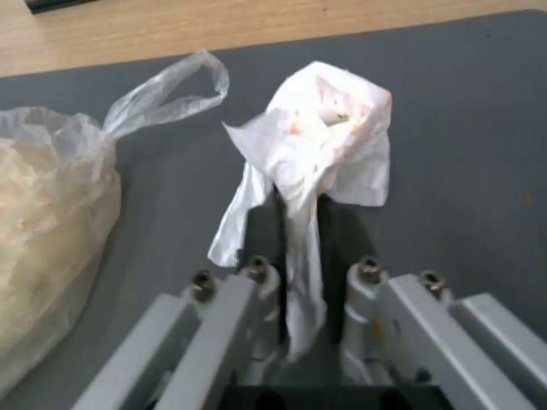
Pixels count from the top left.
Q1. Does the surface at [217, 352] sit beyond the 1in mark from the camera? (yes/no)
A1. Yes

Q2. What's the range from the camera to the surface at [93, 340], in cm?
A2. 11.9cm from the camera.

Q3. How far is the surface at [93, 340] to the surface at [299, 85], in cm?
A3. Somewhere around 12.0cm.

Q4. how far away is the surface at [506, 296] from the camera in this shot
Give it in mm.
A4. The depth is 116mm.

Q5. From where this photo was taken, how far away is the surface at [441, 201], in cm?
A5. Close to 14.0cm.

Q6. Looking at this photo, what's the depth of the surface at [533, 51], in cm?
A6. Roughly 19.9cm from the viewpoint.

